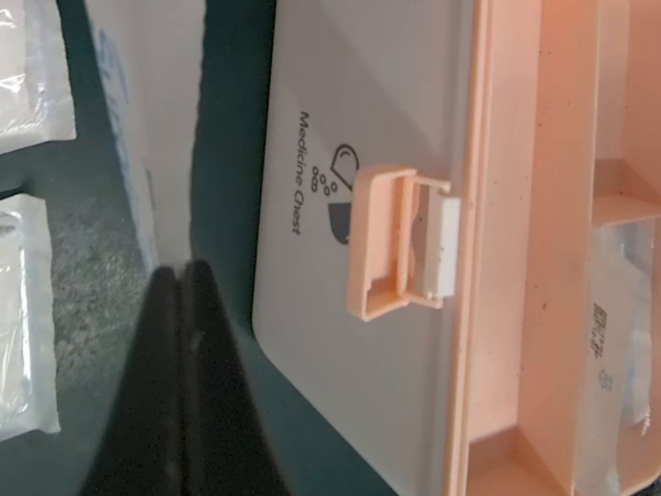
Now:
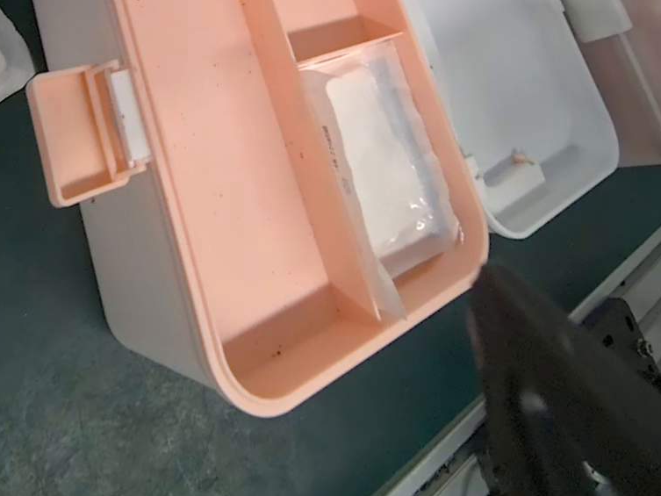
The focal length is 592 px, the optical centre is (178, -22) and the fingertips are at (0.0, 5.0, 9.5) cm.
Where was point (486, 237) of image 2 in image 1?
out of view
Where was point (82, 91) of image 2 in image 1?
[395, 196]
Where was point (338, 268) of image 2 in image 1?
[538, 422]
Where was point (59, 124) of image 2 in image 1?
[374, 228]
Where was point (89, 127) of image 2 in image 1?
[390, 231]
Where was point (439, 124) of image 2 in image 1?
out of view
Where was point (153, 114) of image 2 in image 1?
[471, 257]
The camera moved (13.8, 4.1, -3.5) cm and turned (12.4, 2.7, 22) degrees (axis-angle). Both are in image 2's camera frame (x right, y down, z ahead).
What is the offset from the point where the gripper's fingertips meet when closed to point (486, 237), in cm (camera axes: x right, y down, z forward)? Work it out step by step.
Same point in image 1: out of view, so can't triangulate
Depth by eye ~ 27.7 cm
Right of the camera ~ 14.5 cm
Down from the camera ~ 11.4 cm
From the fingertips = (right, down, depth) - fingertips = (14.5, 11.4, 27.7) - (0.0, 5.0, 9.5) = (14.5, 6.4, 18.2) cm
Between the fingers? no
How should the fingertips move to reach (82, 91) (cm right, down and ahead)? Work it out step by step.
Same point in image 1: (395, 196)
Lens distortion: small
With the camera's turn undone = (395, 196) rotated by (-12.4, -2.7, -22) degrees = (478, 242)
Shift in x = 478 - 82 = 396 px
Pixels from centre = 478 - 178 = 300 px
Depth = (focal length * move right - pixels from centre * move ahead) / shift = (592 * 13.8 - 300 * (-3.5)) / 396 = (8169.6 - (-1050)) / 396 = 9219.6 / 396 = 23.3 cm
Right of the camera ~ -3.8 cm
Down from the camera ~ 4.2 cm
From the fingertips = (right, down, depth) - fingertips = (-3.8, 4.2, 23.3) - (0.0, 5.0, 9.5) = (-3.8, -0.8, 13.8) cm
Between the fingers? no
